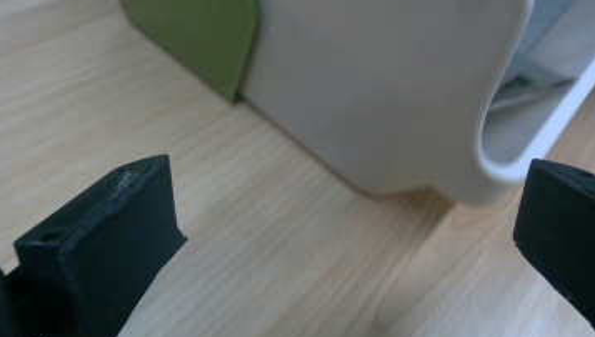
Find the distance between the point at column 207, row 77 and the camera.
Roughly 20.5 centimeters from the viewpoint.
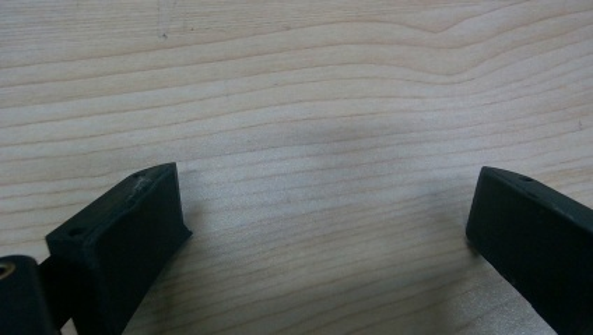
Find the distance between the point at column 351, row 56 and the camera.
Roughly 13.0 centimeters from the viewpoint.
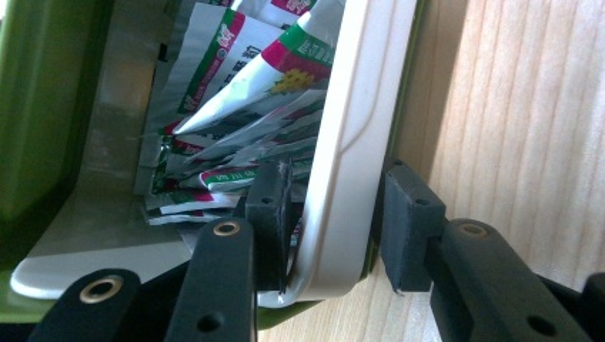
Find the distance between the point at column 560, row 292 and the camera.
Roughly 5.9 centimeters from the viewpoint.
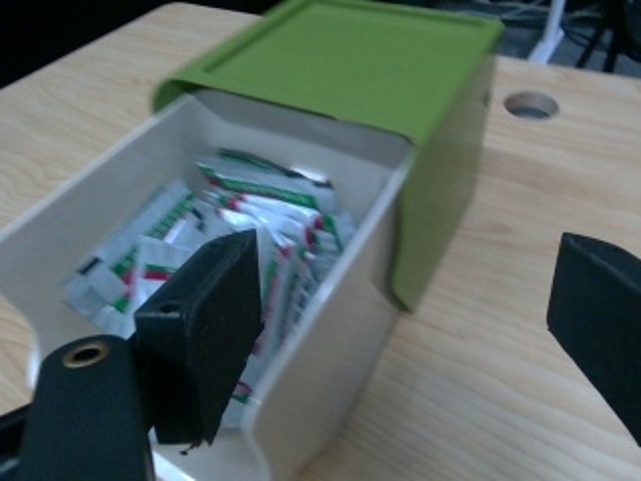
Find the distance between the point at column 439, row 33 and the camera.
Roughly 23.6 centimeters from the viewpoint.
